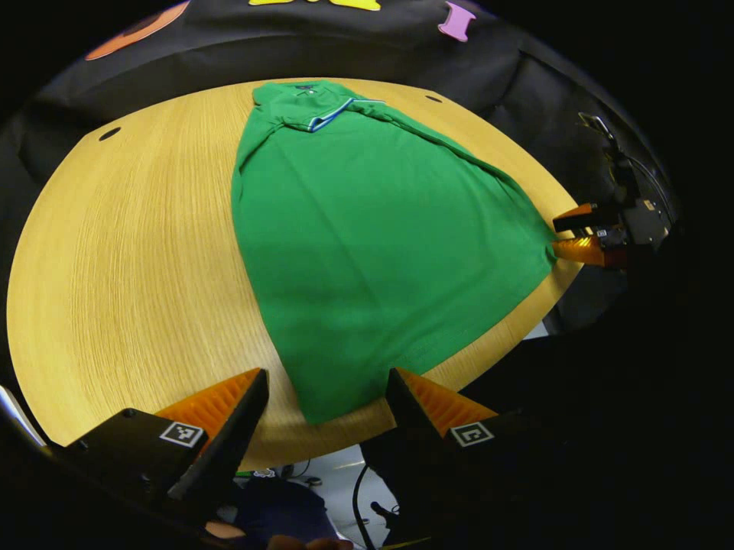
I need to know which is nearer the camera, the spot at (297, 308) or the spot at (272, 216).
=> The spot at (297, 308).
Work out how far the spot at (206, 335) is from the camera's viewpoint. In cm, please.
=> Approximately 11.6 centimetres.
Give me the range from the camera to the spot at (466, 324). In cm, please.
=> Approximately 16.7 centimetres.
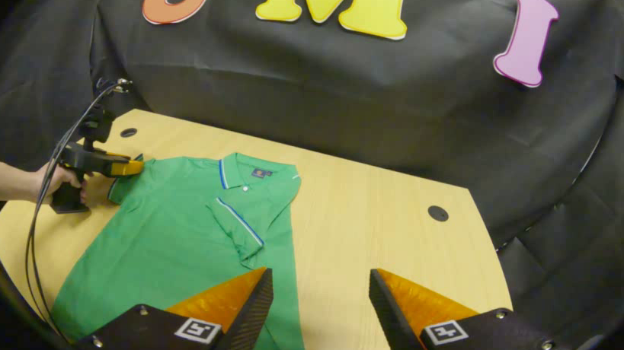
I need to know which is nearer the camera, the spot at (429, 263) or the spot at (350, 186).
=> The spot at (429, 263).
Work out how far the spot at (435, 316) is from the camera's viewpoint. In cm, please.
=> Approximately 8.2 centimetres.
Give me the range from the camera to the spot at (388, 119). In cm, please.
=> Approximately 53.7 centimetres.
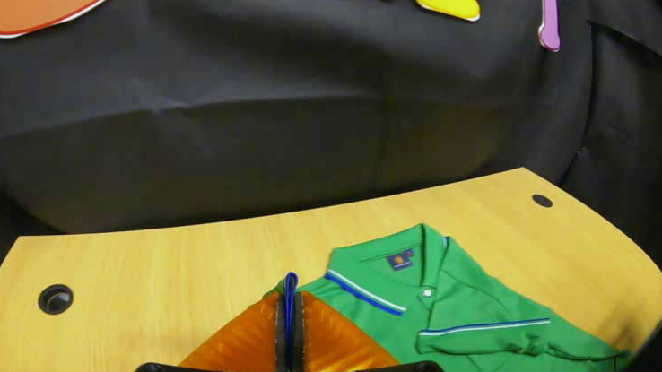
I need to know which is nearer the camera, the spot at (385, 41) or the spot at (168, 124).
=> The spot at (168, 124).
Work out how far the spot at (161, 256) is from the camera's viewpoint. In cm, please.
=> Approximately 29.8 centimetres.
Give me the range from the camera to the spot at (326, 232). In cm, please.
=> Approximately 37.9 centimetres.
